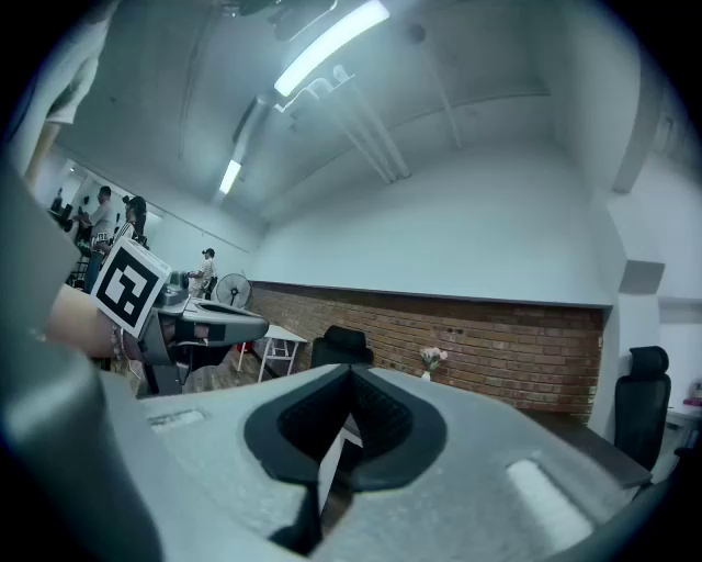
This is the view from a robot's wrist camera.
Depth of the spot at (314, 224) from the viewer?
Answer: ~260.8 centimeters.
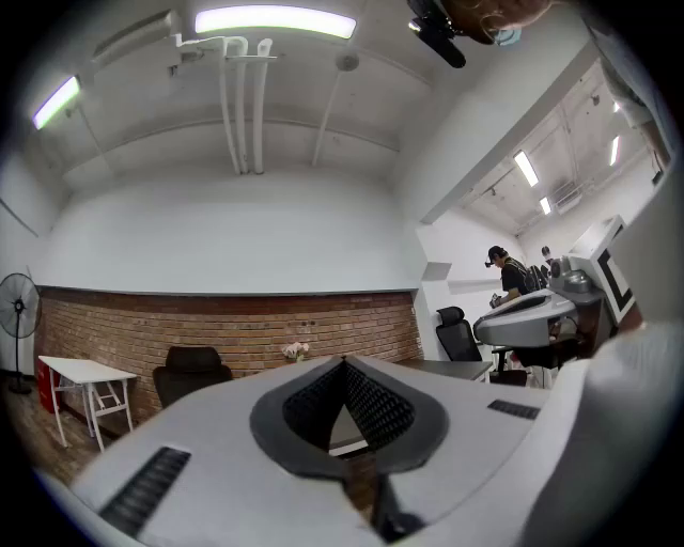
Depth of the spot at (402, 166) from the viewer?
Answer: ~184.9 centimeters.
